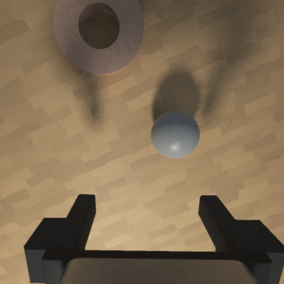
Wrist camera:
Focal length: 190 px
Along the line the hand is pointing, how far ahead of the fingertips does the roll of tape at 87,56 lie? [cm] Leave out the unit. 3.4
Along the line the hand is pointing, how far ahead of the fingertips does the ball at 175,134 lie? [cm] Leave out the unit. 1.5
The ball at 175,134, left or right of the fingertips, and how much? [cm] 2.2 right
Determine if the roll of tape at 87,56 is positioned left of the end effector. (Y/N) Y
